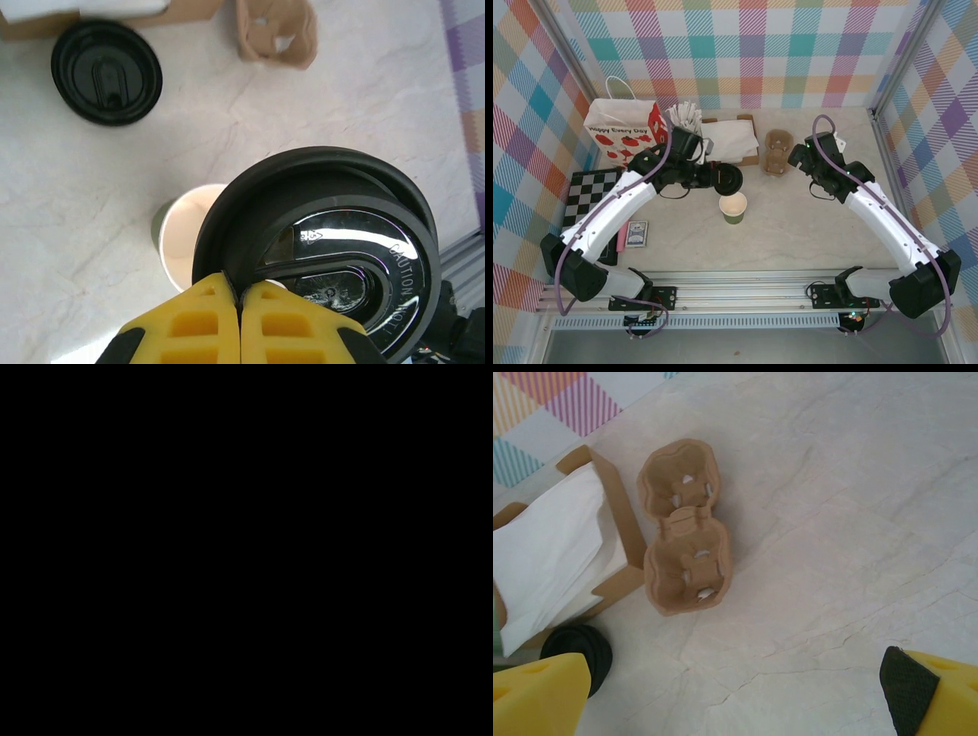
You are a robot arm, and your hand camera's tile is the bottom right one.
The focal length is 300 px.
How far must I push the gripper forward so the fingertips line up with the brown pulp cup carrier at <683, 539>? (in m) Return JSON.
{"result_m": 0.251}
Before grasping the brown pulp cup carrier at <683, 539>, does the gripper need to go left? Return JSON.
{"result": true}
